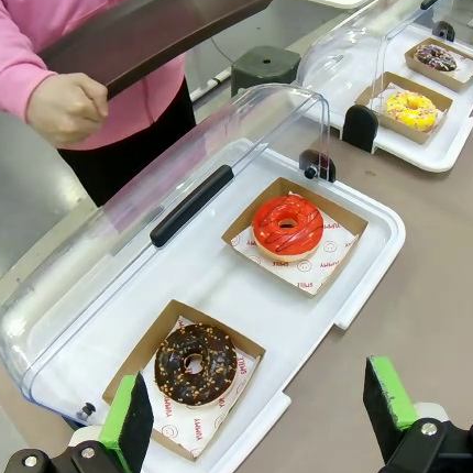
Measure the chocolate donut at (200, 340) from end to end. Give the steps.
True size ≈ 9.0 cm
Endpoints: (195, 323), (195, 405)
Size in the image = 405 − 323 = 82 px
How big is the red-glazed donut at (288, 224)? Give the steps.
True size ≈ 9.0 cm
Endpoints: (256, 239), (321, 217)
Size in the image = √((321 − 256)² + (239 − 217)²) = 69 px
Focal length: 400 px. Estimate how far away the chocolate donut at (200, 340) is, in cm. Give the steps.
Depth = focal length × true size / size in the image = 400 × 9.0 / 82 = 43.9 cm
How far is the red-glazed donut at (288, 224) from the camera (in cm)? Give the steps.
Depth = focal length × true size / size in the image = 400 × 9.0 / 69 = 52.2 cm
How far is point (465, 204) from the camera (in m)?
0.537
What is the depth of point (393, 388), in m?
0.112
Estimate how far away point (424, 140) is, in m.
0.580
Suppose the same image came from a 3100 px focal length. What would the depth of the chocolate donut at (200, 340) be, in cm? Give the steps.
Depth = focal length × true size / size in the image = 3100 × 9.0 / 82 = 340.2 cm
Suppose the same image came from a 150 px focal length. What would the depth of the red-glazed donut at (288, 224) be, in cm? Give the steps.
Depth = focal length × true size / size in the image = 150 × 9.0 / 69 = 19.6 cm
